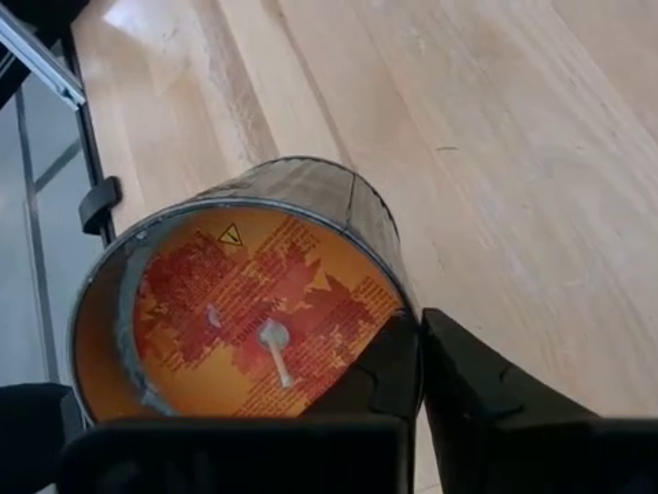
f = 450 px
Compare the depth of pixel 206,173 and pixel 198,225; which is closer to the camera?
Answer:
pixel 198,225
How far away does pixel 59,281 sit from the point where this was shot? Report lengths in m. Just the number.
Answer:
2.070
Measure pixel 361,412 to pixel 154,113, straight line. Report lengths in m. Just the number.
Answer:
0.411
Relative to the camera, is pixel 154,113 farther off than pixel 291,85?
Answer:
Yes.
